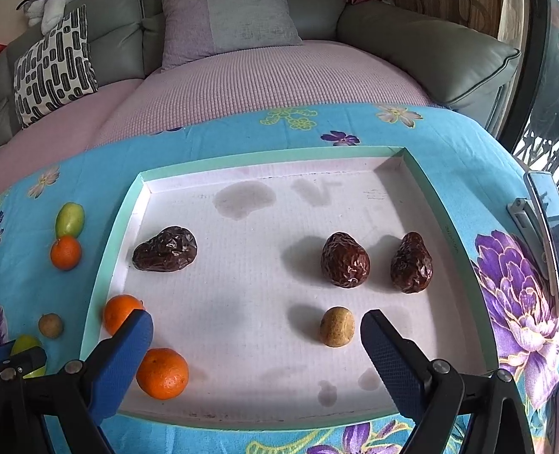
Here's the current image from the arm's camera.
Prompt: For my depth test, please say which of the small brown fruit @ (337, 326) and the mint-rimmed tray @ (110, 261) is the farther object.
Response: the mint-rimmed tray

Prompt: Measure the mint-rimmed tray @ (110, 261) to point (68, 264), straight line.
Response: 7.4 centimetres

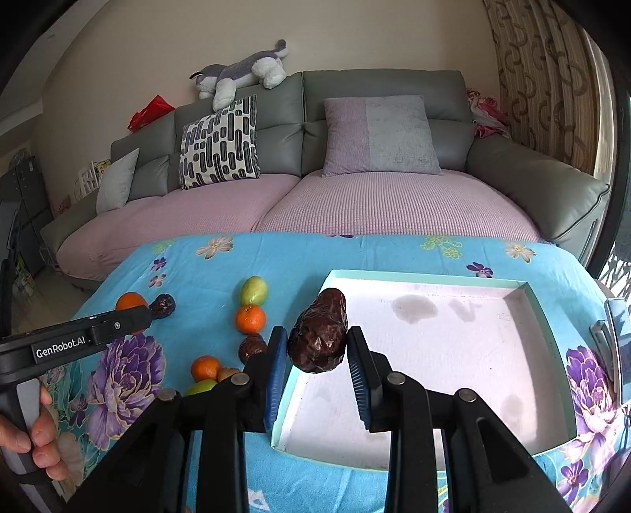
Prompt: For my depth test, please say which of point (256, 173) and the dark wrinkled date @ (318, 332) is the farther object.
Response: point (256, 173)

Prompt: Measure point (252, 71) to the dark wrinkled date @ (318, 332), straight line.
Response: 132.3 centimetres

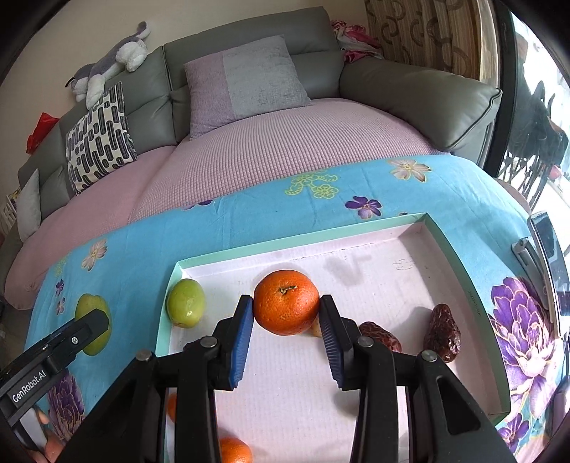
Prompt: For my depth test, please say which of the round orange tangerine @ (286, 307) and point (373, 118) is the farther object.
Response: point (373, 118)

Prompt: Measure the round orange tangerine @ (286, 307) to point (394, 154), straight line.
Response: 40.1 centimetres

